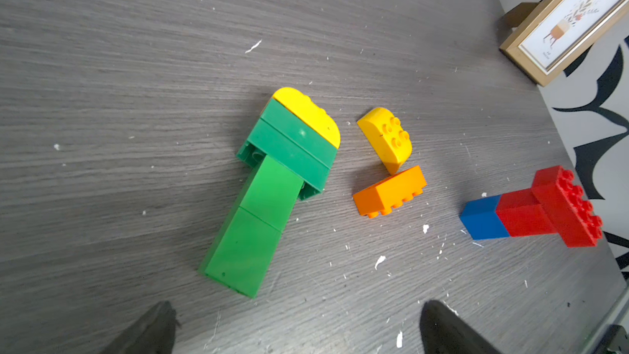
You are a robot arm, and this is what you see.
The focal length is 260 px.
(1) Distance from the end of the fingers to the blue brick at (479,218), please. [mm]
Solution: 280 mm
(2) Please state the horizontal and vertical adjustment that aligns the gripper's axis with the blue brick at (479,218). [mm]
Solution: right 206 mm and down 83 mm
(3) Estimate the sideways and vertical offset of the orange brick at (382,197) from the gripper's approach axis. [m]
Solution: right 0.072 m and down 0.023 m
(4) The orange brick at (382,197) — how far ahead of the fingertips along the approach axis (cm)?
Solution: 11.4 cm
